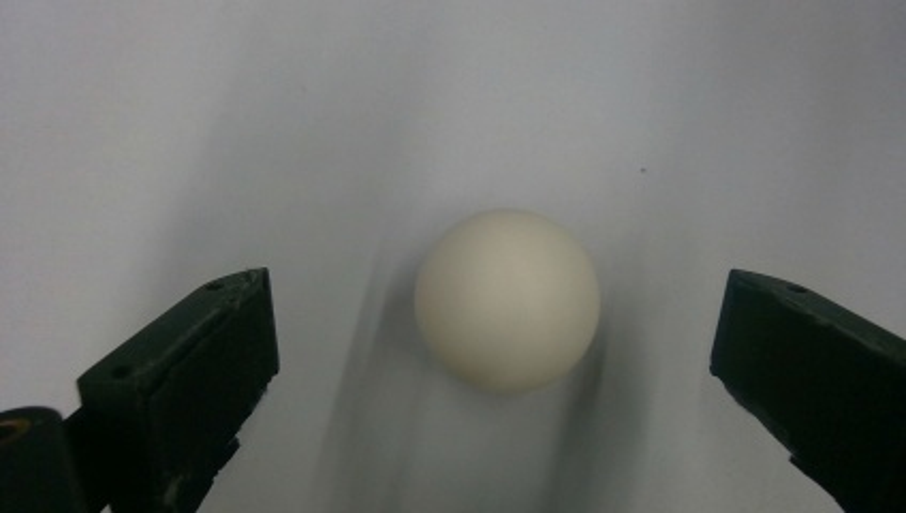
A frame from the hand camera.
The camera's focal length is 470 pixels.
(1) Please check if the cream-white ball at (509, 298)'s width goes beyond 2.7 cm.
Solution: yes
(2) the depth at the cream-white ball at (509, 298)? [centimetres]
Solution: 8.8
